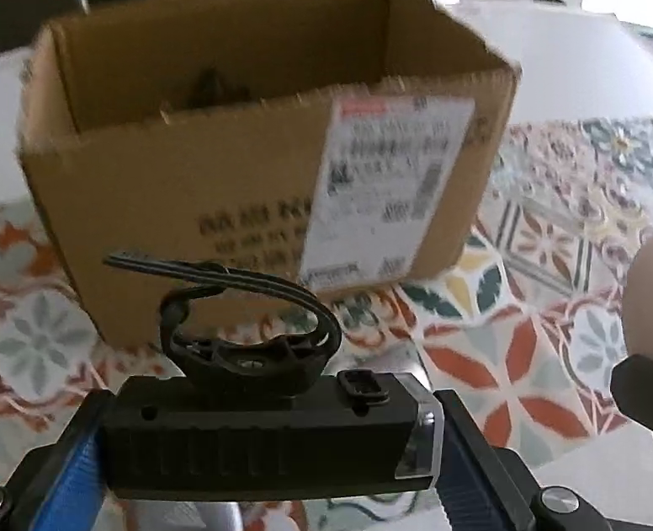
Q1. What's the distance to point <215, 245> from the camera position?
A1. Close to 249 millimeters.

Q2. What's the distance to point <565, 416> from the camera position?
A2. Close to 293 millimeters.

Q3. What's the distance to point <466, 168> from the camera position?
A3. Close to 273 millimeters.

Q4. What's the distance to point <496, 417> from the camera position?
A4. Close to 291 millimeters.

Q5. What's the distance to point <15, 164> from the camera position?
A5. Close to 400 millimeters.

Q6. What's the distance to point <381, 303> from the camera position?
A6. Close to 336 millimeters.

